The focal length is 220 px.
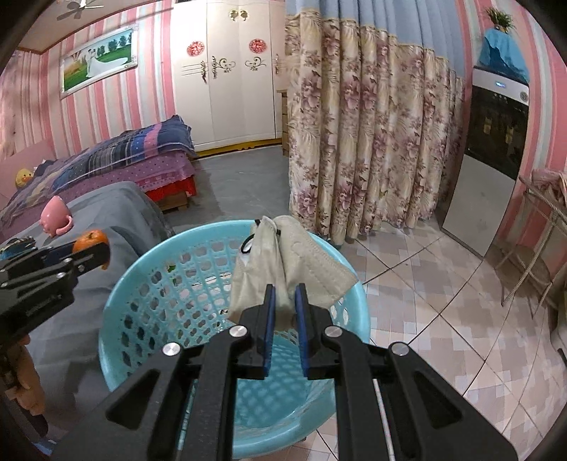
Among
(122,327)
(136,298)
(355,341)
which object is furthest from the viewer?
(136,298)

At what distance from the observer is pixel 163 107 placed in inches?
91.21

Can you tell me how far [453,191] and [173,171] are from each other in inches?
67.30

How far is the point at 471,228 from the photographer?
88.9cm

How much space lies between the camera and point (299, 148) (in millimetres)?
688

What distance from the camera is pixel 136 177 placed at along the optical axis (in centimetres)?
103.3

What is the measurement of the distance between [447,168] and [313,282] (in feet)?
4.92

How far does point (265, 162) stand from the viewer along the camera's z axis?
6.833 feet

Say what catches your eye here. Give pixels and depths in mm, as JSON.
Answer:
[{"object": "basket", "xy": [149, 269], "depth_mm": 217}, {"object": "face mask", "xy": [294, 262], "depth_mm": 137}]

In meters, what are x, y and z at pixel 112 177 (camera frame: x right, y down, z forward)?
(-1.003, -0.325, 0.955)

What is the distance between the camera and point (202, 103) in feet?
6.78

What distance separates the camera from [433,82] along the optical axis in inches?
23.37

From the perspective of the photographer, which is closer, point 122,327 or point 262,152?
point 122,327

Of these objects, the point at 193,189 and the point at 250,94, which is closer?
the point at 193,189

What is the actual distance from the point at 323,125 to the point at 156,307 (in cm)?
68.6

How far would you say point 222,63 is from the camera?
1.89 m

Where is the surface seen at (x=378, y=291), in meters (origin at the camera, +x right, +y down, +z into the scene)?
(0.367, 0.228, 0.775)

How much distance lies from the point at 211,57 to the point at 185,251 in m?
2.64
